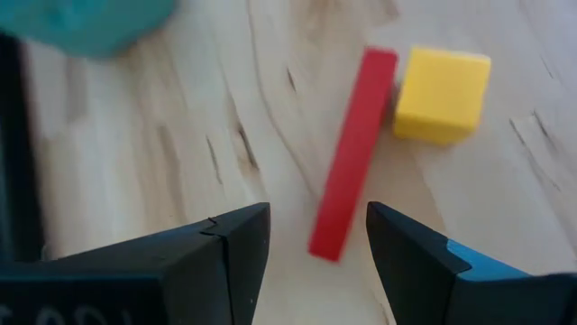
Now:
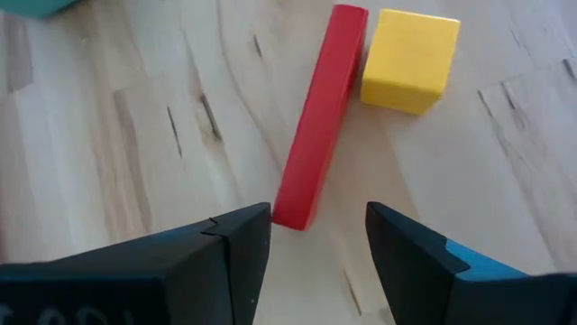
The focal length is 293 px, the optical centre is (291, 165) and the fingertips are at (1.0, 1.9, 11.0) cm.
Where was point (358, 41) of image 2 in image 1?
[389, 82]
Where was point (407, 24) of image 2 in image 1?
[438, 65]
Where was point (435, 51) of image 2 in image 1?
[466, 89]
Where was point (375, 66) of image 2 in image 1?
[408, 104]
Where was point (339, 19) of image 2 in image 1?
[371, 63]
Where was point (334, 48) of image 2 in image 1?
[368, 87]
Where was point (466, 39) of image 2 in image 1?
[499, 73]
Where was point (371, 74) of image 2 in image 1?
[405, 111]
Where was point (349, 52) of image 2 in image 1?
[381, 91]
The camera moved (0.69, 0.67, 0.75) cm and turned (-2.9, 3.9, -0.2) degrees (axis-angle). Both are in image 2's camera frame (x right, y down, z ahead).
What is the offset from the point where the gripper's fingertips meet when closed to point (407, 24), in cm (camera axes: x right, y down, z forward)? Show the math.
In image 1: (438, 65)
Lens distortion: small
Without the rotation = (438, 65) rotated by (2.9, -3.9, 0.2) degrees = (417, 52)
Shift in y = 52 - 24 = 28 px
Pixels from centre = 52 - 165 = -113 px
Depth = (focal length * move down - pixels from centre * move ahead) / shift = (293 * 0.67 - (-113) * 0.75) / 28 = (196.31 - (-84.75)) / 28 = 281.06 / 28 = 10.0 cm
Right of the camera = (x - centre x) * depth / focal length = (407 - 291) * 10.0 / 293 = 4.0 cm
Down from the camera = (y - centre y) * depth / focal length = (24 - 165) * 10.0 / 293 = -4.8 cm
From the fingertips = (right, down, depth) - fingertips = (4.0, -4.8, 10.0) - (1.0, 1.9, 11.0) = (3.0, -6.7, -1.0) cm
If I closed now, would that point be between the fingertips? no
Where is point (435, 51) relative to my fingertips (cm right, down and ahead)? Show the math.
In image 1: (466, 89)
Lens distortion: small
Without the rotation = (466, 89) rotated by (2.9, -3.9, 0.2) degrees = (442, 77)
Shift in y = 77 - 51 = 26 px
Pixels from centre = 77 - 165 = -88 px
Depth = (focal length * move down - pixels from centre * move ahead) / shift = (293 * 0.67 - (-88) * 0.75) / 26 = (196.31 - (-66)) / 26 = 262.31 / 26 = 10.1 cm
Right of the camera = (x - centre x) * depth / focal length = (435 - 291) * 10.1 / 293 = 5.0 cm
Down from the camera = (y - centre y) * depth / focal length = (51 - 165) * 10.1 / 293 = -3.9 cm
From the fingertips = (right, down, depth) - fingertips = (5.0, -3.9, 10.1) - (1.0, 1.9, 11.0) = (4.0, -5.8, -0.9) cm
If I closed now, would that point be between the fingertips? no
